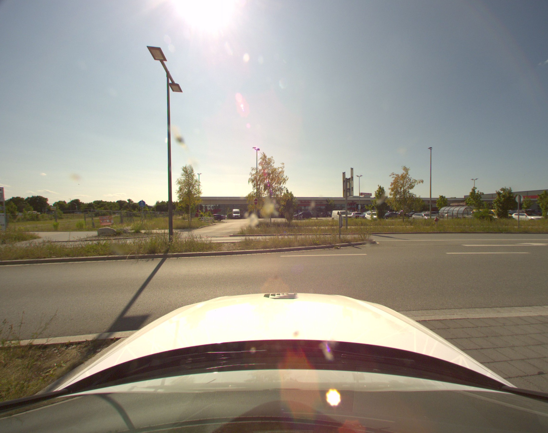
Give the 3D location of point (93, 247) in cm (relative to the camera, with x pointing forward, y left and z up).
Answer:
(755, 678, -117)

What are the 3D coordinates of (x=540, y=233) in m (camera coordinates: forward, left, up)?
(14.44, -18.46, -1.25)

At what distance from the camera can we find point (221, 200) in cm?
6541

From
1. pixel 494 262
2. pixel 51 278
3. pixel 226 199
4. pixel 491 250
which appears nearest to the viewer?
pixel 51 278

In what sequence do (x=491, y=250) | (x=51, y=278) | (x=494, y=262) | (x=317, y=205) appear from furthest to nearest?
(x=317, y=205), (x=491, y=250), (x=494, y=262), (x=51, y=278)

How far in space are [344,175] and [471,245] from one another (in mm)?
9595

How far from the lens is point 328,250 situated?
7875mm

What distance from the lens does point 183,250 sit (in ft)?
24.0

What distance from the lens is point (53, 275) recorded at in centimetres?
521

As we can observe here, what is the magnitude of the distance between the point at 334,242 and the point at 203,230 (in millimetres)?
12562

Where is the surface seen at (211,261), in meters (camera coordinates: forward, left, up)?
(6.34, 2.07, -1.39)

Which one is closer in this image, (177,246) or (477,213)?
(177,246)

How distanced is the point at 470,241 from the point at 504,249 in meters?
2.22

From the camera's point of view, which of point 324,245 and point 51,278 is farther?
point 324,245

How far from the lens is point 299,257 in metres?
6.82

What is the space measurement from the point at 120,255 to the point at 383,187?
29.3 meters

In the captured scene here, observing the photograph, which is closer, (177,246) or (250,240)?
(177,246)

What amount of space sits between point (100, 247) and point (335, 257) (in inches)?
334

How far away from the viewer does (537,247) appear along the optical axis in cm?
830

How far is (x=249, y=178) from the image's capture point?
22813 mm

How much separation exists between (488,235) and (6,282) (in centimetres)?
2098

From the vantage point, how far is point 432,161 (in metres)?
28.5

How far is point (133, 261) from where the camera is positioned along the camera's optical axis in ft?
21.8
